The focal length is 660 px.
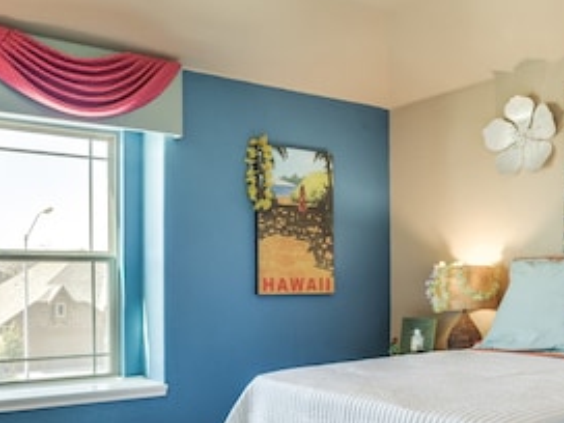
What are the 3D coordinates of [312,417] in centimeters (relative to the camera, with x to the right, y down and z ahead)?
(10, 73, 226)

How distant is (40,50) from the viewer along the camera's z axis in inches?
127

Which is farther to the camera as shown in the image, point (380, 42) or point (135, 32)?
point (380, 42)

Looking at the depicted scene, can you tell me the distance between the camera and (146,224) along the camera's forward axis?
3789mm

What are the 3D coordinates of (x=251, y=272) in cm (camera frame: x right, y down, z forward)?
(-18, 37, 393)

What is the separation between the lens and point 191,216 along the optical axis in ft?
12.2

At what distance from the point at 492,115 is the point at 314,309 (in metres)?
1.57

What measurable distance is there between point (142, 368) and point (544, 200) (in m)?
2.44

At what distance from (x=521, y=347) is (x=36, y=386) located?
2.46 meters

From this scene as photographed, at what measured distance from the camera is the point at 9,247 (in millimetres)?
3414

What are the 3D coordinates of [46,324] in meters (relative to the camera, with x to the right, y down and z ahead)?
(-1.28, 0.62, 3.51)

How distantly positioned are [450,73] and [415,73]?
26 cm

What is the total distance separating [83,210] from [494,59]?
2.47m

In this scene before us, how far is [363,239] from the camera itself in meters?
4.47

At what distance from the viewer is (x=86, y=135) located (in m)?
3.74

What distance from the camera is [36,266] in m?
3.50

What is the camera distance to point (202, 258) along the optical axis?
3.74 m

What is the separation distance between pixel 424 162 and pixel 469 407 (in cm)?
264

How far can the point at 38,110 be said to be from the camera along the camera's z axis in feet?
10.7

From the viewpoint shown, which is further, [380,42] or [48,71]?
[380,42]

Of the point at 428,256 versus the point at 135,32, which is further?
the point at 428,256
